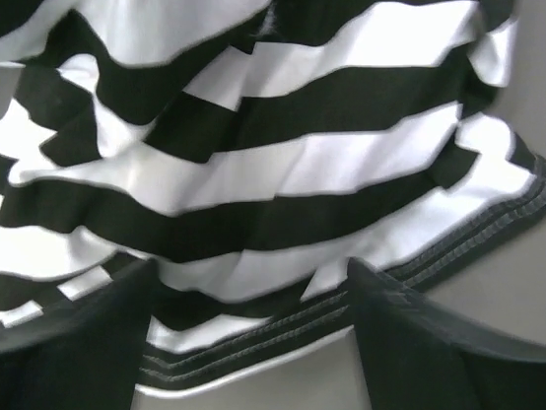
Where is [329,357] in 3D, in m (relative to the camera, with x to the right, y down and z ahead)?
(0.025, 0.067, 0.169)

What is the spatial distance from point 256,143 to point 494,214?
99 mm

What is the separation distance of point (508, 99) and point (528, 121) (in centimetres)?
1.3

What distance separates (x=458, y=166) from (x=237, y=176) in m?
0.085

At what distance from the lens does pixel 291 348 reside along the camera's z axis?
0.162 meters

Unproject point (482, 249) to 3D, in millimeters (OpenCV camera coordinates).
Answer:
(85, 18, 158)

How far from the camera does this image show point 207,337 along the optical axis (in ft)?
0.521

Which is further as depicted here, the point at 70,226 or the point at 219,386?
the point at 219,386

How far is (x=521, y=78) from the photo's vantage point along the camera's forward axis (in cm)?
16.4

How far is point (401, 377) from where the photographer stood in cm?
9.2

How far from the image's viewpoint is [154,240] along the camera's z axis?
129 millimetres

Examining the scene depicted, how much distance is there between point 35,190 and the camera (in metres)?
0.127

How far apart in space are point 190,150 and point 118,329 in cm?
5.7

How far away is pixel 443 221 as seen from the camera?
158 millimetres

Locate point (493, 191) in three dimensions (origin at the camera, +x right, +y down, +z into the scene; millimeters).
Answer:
(84, -5, 149)

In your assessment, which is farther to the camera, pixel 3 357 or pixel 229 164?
pixel 229 164

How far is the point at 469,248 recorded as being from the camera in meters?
0.158

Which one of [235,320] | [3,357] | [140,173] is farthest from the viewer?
[235,320]

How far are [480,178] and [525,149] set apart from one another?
1.9cm

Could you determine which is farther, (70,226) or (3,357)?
(70,226)

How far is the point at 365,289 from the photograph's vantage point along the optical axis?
4.82 inches

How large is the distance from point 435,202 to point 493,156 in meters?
0.027

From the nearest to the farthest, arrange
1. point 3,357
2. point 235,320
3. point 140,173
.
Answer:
point 3,357
point 140,173
point 235,320
